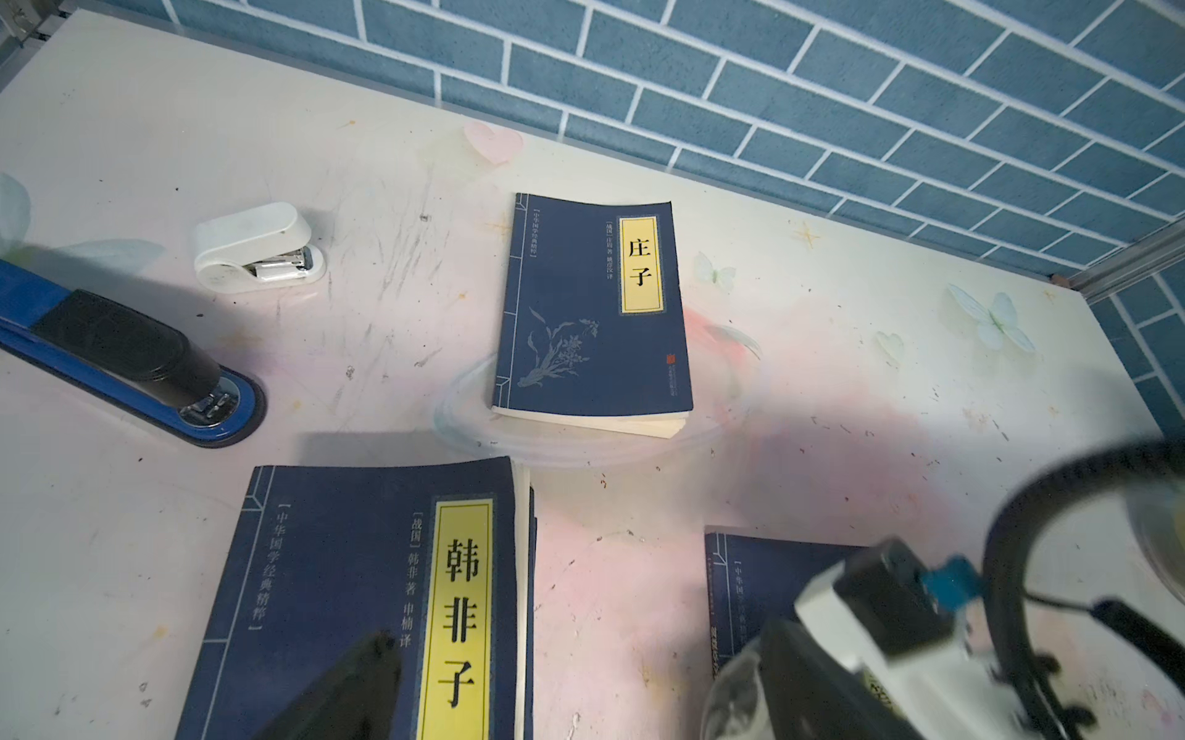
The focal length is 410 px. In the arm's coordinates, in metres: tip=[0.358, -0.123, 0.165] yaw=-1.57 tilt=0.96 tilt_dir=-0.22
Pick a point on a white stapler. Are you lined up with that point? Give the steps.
White stapler: pixel (253, 250)
Going straight down, the gripper lands at: (521, 623)
Offset right in the picture ~ -0.159 m
Offset up in the picture ~ 0.181 m
Picture right, in the arm's axes = (cos(yaw), sin(yaw)) = (cos(-1.57), sin(-1.57)) = (0.001, -1.000)
Picture up, in the arm's axes = (-sin(yaw), cos(yaw)) = (1.000, 0.001)
Move = offset right * picture right + offset up * picture up = -0.159 * (0.001, -1.000) + 0.181 * (1.000, 0.001) = (0.181, 0.159) m
Target = tip + move = (0.358, -0.123) + (0.181, 0.159) = (0.539, 0.036) m
Distance to move = sqrt(0.181**2 + 0.159**2) = 0.241 m
Lined up (within 0.02 m)? 0.241 >= 0.02, so no
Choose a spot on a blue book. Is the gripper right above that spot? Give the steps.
Blue book: pixel (759, 571)
Going straight down, the gripper lands at: (521, 623)
Offset right in the picture ~ 0.168 m
Offset up in the picture ~ 0.025 m
Picture right, in the arm's axes = (cos(yaw), sin(yaw)) = (cos(-1.57), sin(-1.57)) = (0.001, -1.000)
Picture up, in the arm's axes = (-sin(yaw), cos(yaw)) = (1.000, 0.001)
Move = offset right * picture right + offset up * picture up = 0.168 * (0.001, -1.000) + 0.025 * (1.000, 0.001) = (0.025, -0.168) m
Target = tip + move = (0.358, -0.123) + (0.025, -0.168) = (0.383, -0.291) m
Distance to move = sqrt(0.025**2 + (-0.168)**2) = 0.170 m
Lined up (within 0.02 m)? 0.170 >= 0.02, so no
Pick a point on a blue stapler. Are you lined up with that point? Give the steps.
Blue stapler: pixel (162, 376)
Going straight down, the gripper lands at: (521, 623)
Offset right in the picture ~ -0.158 m
Offset up in the picture ~ 0.090 m
Picture right, in the arm's axes = (cos(yaw), sin(yaw)) = (cos(-1.57), sin(-1.57)) = (0.001, -1.000)
Picture up, in the arm's axes = (-sin(yaw), cos(yaw)) = (1.000, 0.001)
Move = offset right * picture right + offset up * picture up = -0.158 * (0.001, -1.000) + 0.090 * (1.000, 0.001) = (0.090, 0.158) m
Target = tip + move = (0.358, -0.123) + (0.090, 0.158) = (0.448, 0.035) m
Distance to move = sqrt(0.090**2 + 0.158**2) = 0.182 m
Lined up (within 0.02 m)? 0.182 >= 0.02, so no
